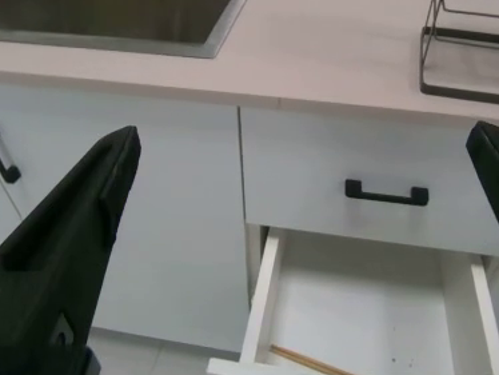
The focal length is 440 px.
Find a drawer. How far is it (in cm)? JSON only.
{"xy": [376, 307], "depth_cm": 73.0}
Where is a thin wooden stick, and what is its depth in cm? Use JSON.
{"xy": [326, 368], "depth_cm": 65.8}
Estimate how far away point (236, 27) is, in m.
0.597
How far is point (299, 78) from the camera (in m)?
0.496
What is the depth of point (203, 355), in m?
0.980
